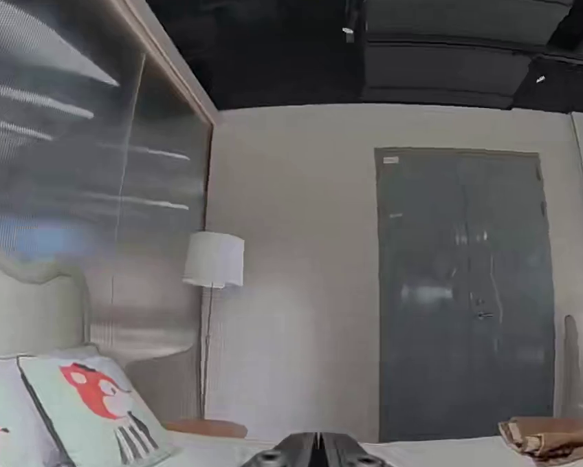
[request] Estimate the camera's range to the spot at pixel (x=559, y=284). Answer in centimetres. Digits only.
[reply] 266
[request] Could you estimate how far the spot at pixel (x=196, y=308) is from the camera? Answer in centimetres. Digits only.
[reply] 289
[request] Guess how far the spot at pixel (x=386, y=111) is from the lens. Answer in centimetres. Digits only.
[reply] 320
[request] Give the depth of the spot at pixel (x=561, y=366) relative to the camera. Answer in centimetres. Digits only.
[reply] 250
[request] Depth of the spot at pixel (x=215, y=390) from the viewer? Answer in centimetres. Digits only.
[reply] 282
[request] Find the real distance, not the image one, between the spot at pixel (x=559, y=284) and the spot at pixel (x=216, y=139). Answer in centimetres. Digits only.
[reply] 316
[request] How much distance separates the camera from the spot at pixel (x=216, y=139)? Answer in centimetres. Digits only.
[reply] 337
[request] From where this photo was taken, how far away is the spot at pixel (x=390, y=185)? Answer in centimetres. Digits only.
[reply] 305
